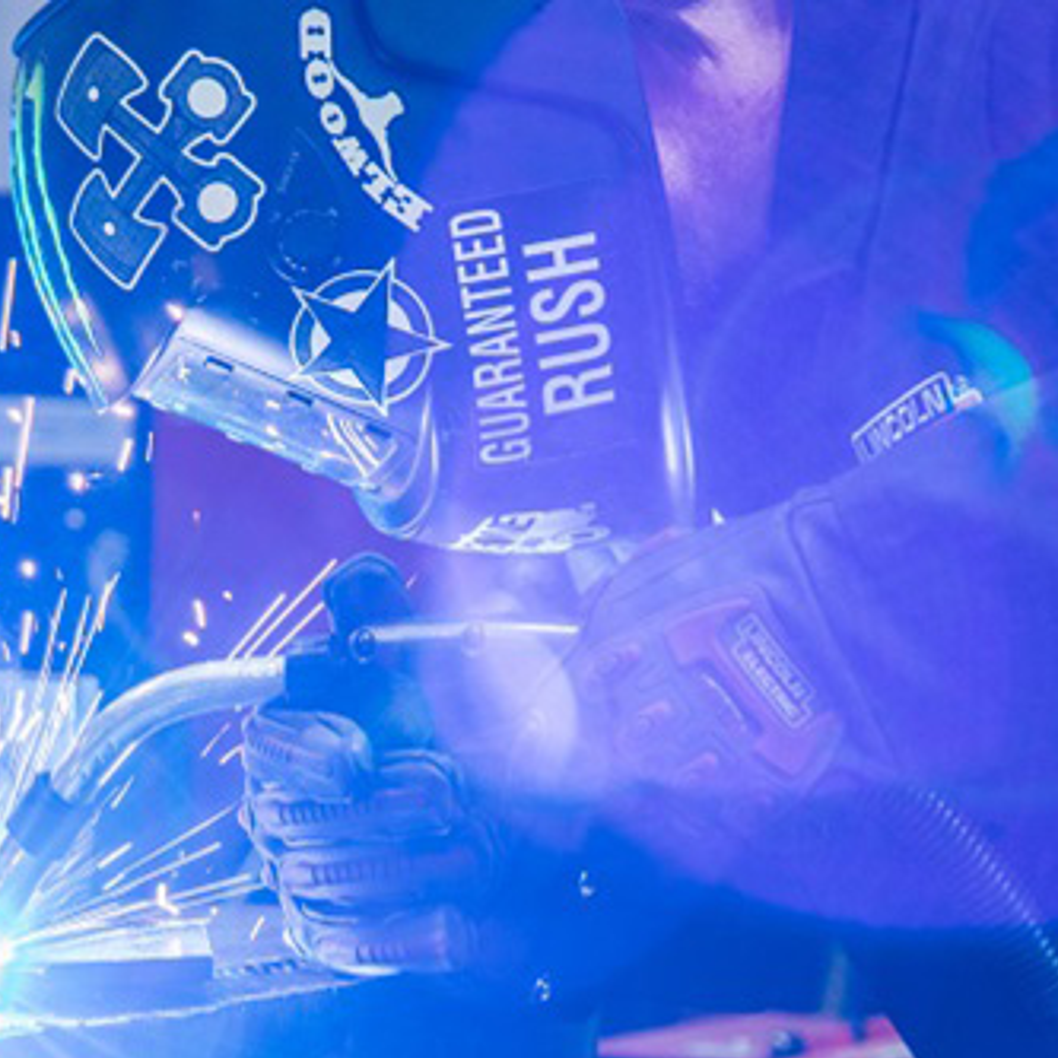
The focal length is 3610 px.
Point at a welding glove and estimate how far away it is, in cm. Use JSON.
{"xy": [382, 814], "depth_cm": 157.7}
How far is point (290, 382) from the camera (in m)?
1.610
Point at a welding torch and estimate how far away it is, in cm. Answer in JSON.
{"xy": [211, 697], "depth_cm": 169.3}
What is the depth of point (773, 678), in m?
1.527
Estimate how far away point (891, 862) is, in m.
1.624
